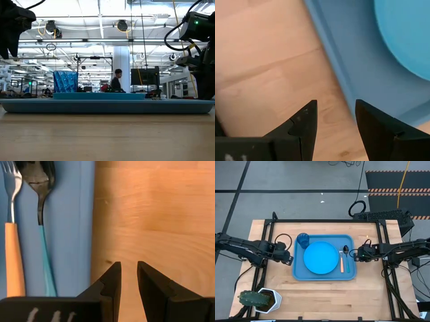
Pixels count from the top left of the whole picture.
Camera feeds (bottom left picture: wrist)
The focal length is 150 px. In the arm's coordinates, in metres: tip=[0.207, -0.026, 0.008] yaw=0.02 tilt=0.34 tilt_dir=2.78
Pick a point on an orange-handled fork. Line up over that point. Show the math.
Orange-handled fork: at (10, 250)
Spot straight below the gripper: (134, 258)
Offset right in the picture ≈ -0.128 m
Offset up in the picture ≈ 0.000 m
Picture right, in the arm's axes = (cos(yaw), sin(yaw)) = (cos(0.02), sin(0.02)) = (1.000, 0.020)
Picture up, in the arm's axes = (-sin(yaw), cos(yaw)) = (-0.020, 1.000)
Move = offset right * picture right + offset up * picture up = -0.128 * (1.000, 0.020) + 0.000 * (-0.020, 1.000) = (-0.128, -0.003) m
Target = tip + move = (0.207, -0.026) + (-0.128, -0.003) = (0.079, -0.029) m
Distance to move = sqrt((-0.128)^2 + (-0.003)^2) = 0.128 m
Lined up already (within 0.02 m)? 0.128 >= 0.02, so no
